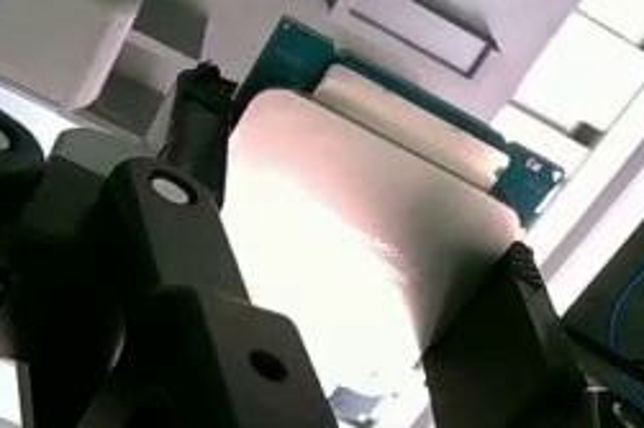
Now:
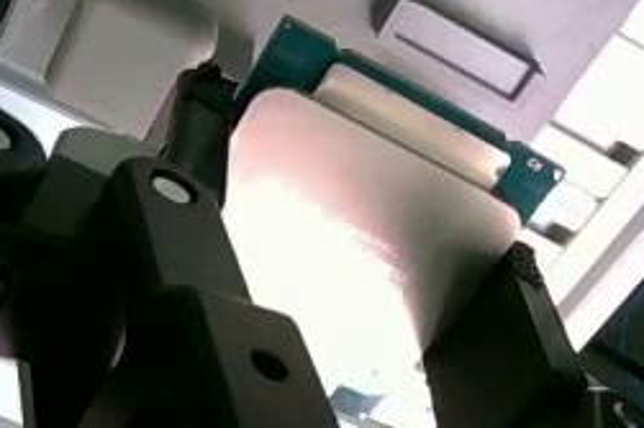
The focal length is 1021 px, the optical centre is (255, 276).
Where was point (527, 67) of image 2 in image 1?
[484, 45]
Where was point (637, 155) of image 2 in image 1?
[599, 135]
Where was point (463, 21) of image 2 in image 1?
out of view
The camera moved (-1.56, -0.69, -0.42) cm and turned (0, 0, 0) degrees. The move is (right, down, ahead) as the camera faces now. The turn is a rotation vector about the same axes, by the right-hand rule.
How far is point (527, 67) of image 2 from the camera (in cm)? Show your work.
Match in image 1: (484, 45)
Lens distortion: small
Corrected for the turn = (484, 45) rotated by (0, 0, 0) degrees = (484, 45)
Disparity in x = 484 - 527 = -43 px
Pixels from centre = 484 - 255 = 229 px
Depth = (focal length × move right - pixels from centre × move ahead) / disparity = (1021 × (-1.56) - 229 × (-0.42)) / (-43) = (-1592.76 - (-96.18)) / (-43) = -1496.58 / (-43) = 34.8 cm
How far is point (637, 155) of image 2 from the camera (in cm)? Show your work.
Match in image 1: (599, 135)
Lens distortion: small
Corrected for the turn = (599, 135) rotated by (0, 0, 0) degrees = (599, 135)
Disparity in x = 599 - 637 = -38 px
Pixels from centre = 599 - 255 = 344 px
Depth = (focal length × move right - pixels from centre × move ahead) / disparity = (1021 × (-1.56) - 344 × (-0.42)) / (-38) = (-1592.76 - (-144.48)) / (-38) = -1448.28 / (-38) = 38.1 cm
